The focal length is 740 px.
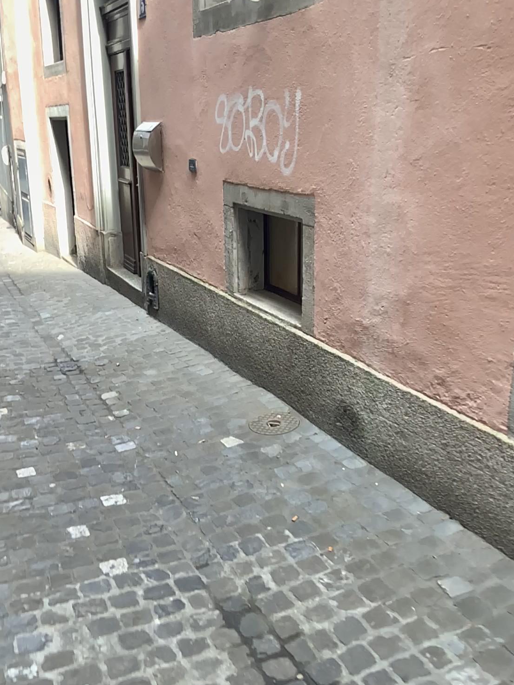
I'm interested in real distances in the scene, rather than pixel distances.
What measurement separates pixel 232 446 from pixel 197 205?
1776 millimetres

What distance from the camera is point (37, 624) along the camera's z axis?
2226 millimetres

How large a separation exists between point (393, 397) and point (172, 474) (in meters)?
1.00

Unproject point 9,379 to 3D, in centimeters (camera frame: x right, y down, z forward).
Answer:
(-150, 23, 450)

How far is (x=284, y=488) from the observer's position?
301 centimetres

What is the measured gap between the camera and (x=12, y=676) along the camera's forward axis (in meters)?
2.02

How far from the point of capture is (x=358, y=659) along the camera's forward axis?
2.08 meters

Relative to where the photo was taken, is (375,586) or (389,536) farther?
(389,536)

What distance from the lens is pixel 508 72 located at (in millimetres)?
2165

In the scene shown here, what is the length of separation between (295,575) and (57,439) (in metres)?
1.60

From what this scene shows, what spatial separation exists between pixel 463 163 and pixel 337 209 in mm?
821

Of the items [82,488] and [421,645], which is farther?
[82,488]

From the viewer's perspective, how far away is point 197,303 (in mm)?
4773

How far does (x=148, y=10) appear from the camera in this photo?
4859mm

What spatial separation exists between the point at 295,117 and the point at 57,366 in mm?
2322

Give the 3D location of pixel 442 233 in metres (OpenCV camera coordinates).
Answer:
(0.64, -0.38, 2.56)

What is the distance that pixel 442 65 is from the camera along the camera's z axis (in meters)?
2.43

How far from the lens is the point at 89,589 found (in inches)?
94.7

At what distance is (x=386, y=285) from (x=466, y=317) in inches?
18.1

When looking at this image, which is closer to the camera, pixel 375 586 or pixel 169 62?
pixel 375 586

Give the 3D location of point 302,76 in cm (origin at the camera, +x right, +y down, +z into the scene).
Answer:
(20, -119, 328)

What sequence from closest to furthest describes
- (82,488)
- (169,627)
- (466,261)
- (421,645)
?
(421,645) → (169,627) → (466,261) → (82,488)

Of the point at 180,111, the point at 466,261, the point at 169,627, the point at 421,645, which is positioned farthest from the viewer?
the point at 180,111
